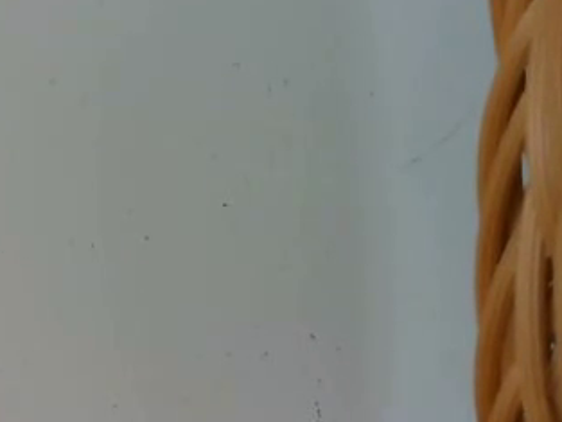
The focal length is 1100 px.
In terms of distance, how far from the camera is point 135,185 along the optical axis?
0.30 meters

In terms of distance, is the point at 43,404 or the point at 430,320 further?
the point at 430,320

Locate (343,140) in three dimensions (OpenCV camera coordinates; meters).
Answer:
(0.019, -0.022, 0.340)

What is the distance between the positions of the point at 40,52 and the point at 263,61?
69 millimetres

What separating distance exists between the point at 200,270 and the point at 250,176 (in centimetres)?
3.2

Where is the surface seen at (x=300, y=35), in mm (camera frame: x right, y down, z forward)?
(6, -53, 332)

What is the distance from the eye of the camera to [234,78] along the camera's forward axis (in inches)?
12.53

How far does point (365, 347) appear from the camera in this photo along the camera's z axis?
344mm

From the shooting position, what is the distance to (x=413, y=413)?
13.91 inches

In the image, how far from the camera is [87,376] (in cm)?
29.2

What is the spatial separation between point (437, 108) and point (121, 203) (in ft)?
0.38

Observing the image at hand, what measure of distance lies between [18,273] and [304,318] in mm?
91

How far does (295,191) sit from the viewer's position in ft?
1.08

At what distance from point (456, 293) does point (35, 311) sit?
14.3 centimetres

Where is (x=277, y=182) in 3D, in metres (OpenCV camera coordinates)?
(-0.001, -0.009, 0.327)

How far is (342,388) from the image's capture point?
13.32 inches

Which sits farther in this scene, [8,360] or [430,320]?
[430,320]

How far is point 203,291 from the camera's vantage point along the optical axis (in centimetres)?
31.1

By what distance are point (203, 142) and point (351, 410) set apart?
9.6 centimetres

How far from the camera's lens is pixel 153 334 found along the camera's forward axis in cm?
30.2
